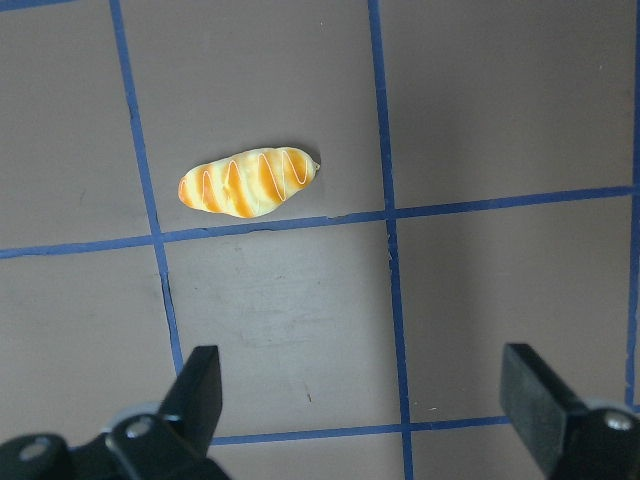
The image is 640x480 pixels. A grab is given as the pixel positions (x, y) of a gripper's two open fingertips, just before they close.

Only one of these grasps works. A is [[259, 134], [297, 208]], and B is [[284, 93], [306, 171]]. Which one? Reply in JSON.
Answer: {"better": "A", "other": "finger_hits_object"}

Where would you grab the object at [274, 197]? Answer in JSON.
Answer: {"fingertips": [[238, 142], [264, 223]]}

